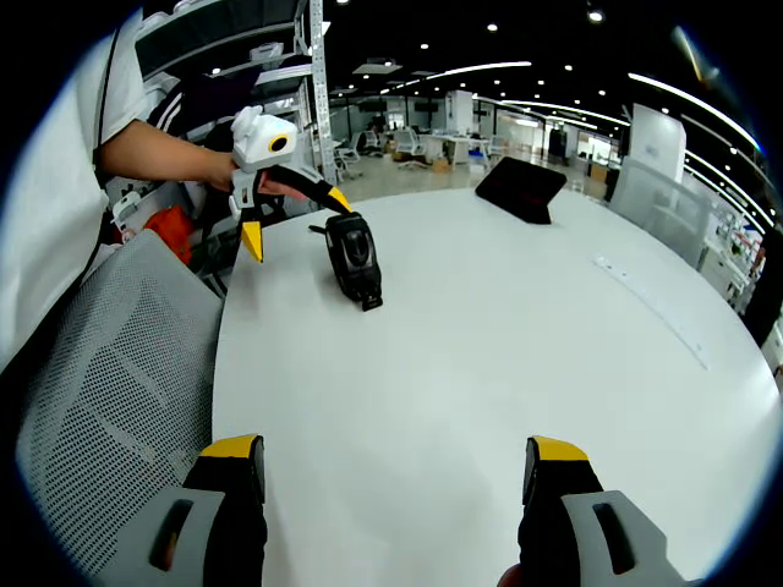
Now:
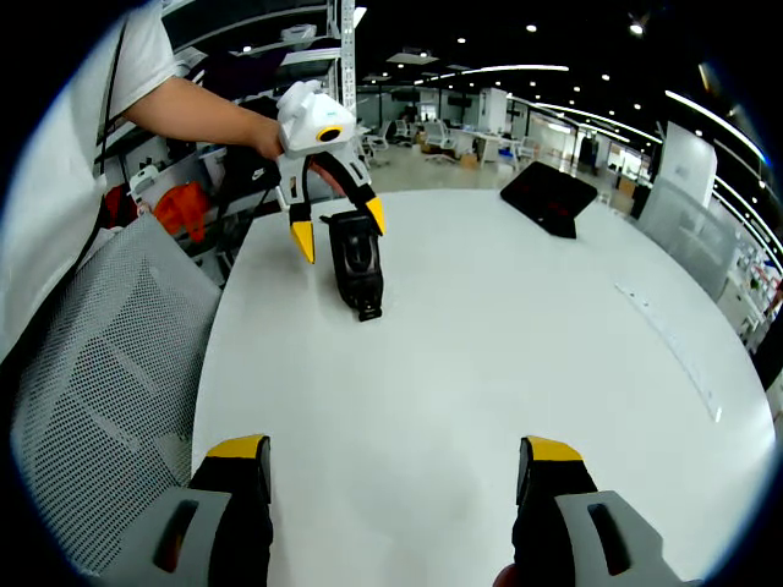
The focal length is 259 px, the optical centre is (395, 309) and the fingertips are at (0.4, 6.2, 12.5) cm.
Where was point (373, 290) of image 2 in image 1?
[372, 282]
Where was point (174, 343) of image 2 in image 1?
[182, 354]
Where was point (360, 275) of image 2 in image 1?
[359, 269]
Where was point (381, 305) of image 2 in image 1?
[381, 294]
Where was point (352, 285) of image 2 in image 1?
[353, 279]
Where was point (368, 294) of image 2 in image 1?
[368, 286]
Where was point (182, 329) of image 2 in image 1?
[189, 341]
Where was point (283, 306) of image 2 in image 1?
[284, 304]
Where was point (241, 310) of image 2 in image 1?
[246, 315]
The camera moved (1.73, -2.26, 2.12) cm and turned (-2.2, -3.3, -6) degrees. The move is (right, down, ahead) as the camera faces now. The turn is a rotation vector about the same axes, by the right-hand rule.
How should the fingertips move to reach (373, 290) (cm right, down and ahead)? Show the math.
Match in image 1: (372, 282)
Lens distortion: small
Corrected for the turn = (372, 282) rotated by (2.2, 3.3, 6) degrees = (390, 271)
Parallax in y = 271 - 290 = -19 px
Pixels from centre = 271 - 309 = -38 px
Depth = (focal length * move down - pixels from centre * move ahead) / parallax = (259 * (-2.26) - (-38) * 2.12) / (-19) = (-585.34 - (-80.56)) / (-19) = -504.78 / (-19) = 26.6 cm
Right of the camera = (x - centre x) * depth / focal length = (373 - 395) * 26.6 / 259 = -2.3 cm
Down from the camera = (y - centre y) * depth / focal length = (290 - 309) * 26.6 / 259 = -2.0 cm
Offset = (right, down, depth) - fingertips = (-2.3, -2.0, 26.6) - (0.4, 6.2, 12.5) = (-2.7, -8.2, 14.1) cm
Between the fingers? no
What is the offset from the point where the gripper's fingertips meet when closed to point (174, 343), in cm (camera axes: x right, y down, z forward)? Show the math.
Match in image 1: (182, 354)
Lens distortion: too large to triangulate
Depth: about 20.2 cm
Right of the camera: about -23.9 cm
Down from the camera: about 3.6 cm
Offset = (right, down, depth) - fingertips = (-23.9, 3.6, 20.2) - (0.4, 6.2, 12.5) = (-24.3, -2.6, 7.7) cm
Between the fingers? no
